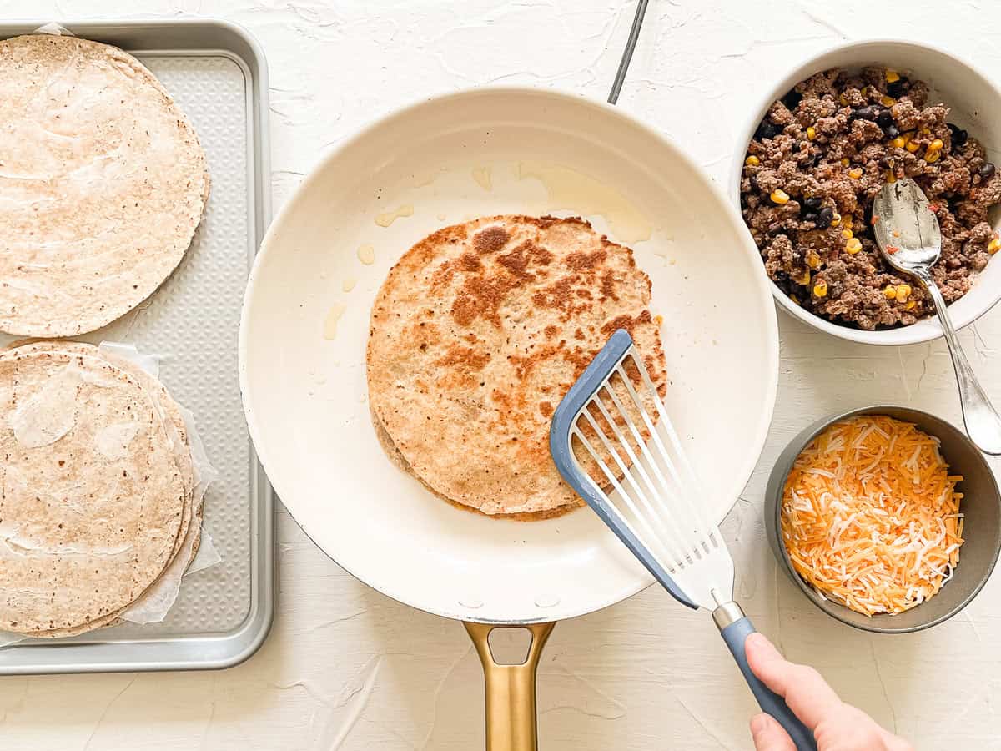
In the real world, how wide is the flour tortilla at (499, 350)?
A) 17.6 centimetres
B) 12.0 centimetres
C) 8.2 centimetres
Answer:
A) 17.6 centimetres
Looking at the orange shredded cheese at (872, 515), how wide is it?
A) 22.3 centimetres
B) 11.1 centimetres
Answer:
B) 11.1 centimetres
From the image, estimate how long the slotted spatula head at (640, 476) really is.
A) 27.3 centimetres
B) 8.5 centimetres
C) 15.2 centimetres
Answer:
C) 15.2 centimetres
